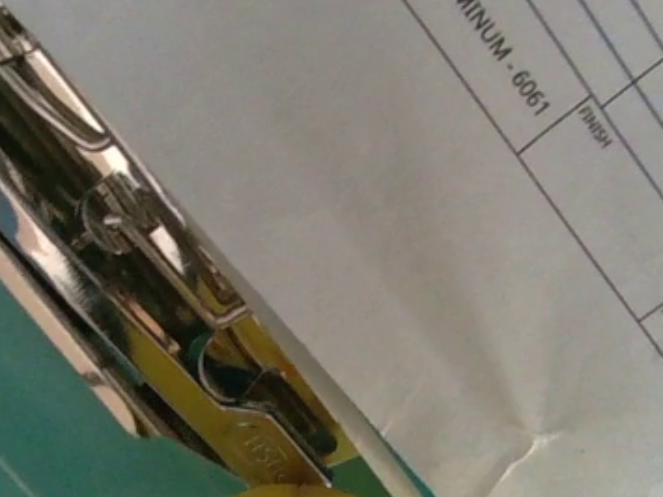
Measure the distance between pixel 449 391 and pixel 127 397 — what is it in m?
0.039

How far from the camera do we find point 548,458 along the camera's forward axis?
0.092 metres

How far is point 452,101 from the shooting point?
0.263ft

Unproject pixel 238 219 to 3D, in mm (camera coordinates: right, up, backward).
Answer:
(-10, 3, -81)

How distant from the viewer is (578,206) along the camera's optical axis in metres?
0.084

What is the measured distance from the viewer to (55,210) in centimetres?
8.4

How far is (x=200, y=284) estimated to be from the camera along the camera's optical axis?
0.287ft

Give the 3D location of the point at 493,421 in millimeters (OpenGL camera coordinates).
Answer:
(20, -21, -90)

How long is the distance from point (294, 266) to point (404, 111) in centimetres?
2.1

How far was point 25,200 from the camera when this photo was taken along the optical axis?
82 mm

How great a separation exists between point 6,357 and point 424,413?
0.053 m

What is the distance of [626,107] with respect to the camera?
0.081 metres

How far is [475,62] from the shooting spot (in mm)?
79

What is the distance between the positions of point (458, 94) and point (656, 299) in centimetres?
3.4

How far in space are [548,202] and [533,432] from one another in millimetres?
29

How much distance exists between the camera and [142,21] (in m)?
0.075

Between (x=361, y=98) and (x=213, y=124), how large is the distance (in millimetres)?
16

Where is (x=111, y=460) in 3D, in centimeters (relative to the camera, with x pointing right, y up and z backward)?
(-2.9, -2.8, -9.6)
